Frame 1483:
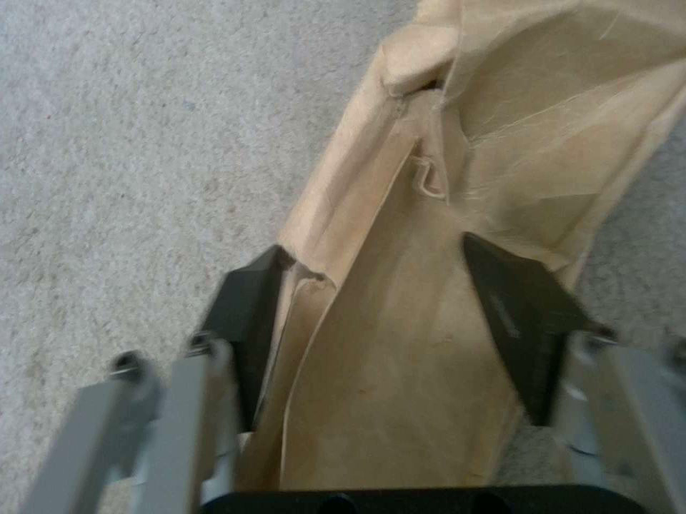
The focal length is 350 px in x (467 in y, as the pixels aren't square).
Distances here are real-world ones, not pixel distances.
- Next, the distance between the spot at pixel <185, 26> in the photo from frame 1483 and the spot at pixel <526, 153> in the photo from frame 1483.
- 0.177 m.
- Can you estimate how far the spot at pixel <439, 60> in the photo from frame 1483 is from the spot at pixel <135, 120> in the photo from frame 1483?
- 0.156 m.
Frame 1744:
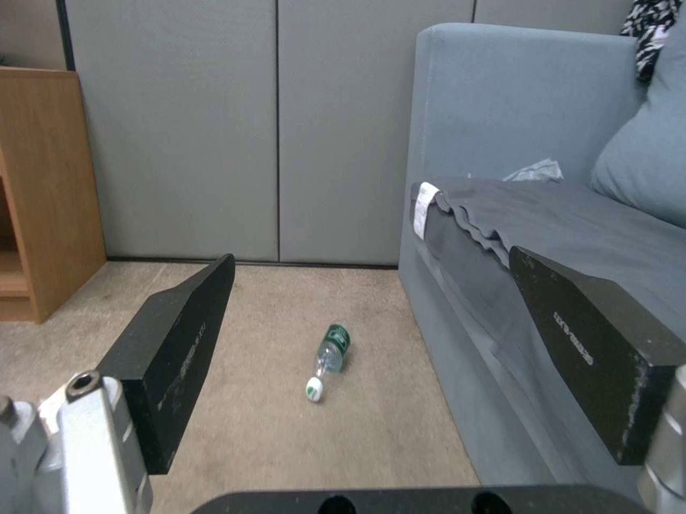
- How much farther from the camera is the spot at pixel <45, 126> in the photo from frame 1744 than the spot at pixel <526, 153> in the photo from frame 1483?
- 0.687 m.
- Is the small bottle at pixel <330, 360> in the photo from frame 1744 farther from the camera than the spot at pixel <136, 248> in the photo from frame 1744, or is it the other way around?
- The spot at pixel <136, 248> in the photo from frame 1744.
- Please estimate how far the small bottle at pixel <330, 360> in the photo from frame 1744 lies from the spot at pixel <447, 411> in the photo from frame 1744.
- 0.250 m.
